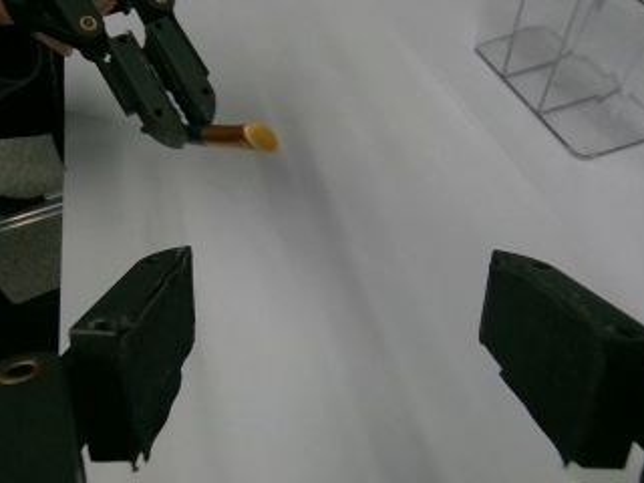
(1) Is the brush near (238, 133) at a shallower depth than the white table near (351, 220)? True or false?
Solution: True
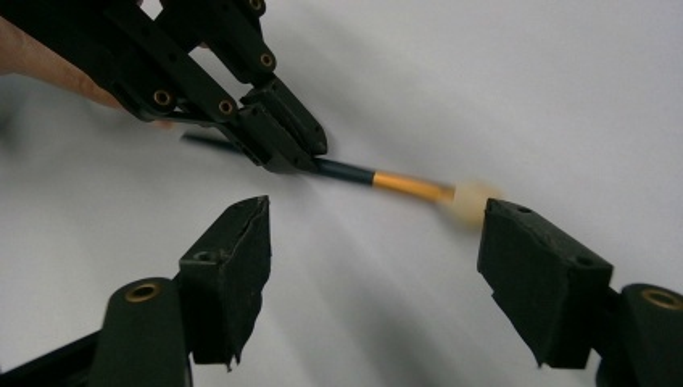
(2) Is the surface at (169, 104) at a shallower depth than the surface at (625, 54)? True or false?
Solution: True
